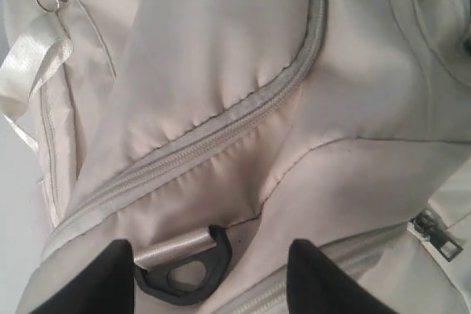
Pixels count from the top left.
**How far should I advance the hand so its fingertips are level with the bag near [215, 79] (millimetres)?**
about 88 millimetres

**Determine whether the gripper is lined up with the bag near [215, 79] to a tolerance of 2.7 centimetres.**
no

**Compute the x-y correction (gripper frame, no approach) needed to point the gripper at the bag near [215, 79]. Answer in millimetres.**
right: 3 millimetres / up: 41 millimetres

